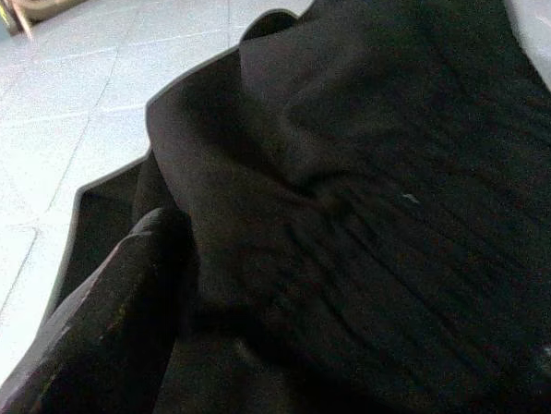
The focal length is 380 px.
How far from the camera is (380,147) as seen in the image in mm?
91

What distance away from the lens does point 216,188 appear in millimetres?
88

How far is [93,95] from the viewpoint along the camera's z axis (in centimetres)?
32.3

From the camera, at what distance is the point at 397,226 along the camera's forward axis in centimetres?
7.8

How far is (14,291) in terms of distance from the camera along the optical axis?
0.19 meters

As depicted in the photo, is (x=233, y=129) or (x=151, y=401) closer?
(x=151, y=401)

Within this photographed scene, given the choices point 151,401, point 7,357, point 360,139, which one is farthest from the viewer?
point 7,357

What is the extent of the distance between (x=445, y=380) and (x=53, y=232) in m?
0.21

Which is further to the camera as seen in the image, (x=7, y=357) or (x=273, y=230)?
(x=7, y=357)

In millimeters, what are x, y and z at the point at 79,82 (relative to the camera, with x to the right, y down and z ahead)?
(-182, -116, 351)

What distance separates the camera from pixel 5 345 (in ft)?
0.55

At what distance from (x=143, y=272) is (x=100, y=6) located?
1.782 ft

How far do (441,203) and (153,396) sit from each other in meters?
0.07

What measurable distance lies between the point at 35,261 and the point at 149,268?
0.17 m

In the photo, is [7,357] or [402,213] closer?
[402,213]

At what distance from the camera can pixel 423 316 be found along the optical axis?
0.226 ft

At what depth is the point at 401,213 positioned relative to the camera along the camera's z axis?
7.9cm

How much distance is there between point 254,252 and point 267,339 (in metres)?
0.02

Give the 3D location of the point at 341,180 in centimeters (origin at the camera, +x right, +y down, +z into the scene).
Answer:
(1.5, -0.6, 8.6)

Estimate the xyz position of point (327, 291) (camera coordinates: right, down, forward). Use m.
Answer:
(0.010, 0.016, 0.073)

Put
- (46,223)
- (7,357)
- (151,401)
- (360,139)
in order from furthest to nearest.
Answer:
(46,223)
(7,357)
(360,139)
(151,401)

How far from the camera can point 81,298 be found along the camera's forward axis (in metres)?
0.06
